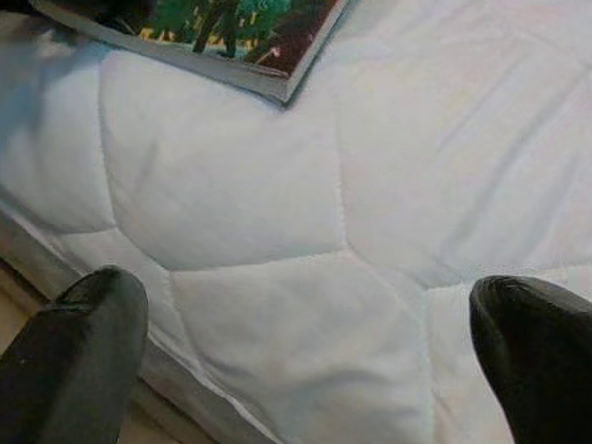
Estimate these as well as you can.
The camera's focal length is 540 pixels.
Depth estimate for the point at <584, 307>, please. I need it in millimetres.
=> 80 millimeters
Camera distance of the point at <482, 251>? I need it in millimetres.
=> 221 millimeters
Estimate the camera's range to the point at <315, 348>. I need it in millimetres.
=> 227 millimeters
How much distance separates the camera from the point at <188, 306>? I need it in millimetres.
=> 250 millimeters
